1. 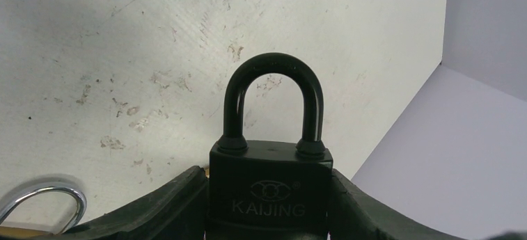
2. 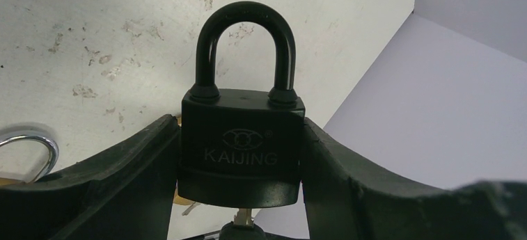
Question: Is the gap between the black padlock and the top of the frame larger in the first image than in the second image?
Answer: Yes

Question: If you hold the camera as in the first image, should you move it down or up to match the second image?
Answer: Down

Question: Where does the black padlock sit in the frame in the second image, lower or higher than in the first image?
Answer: Higher

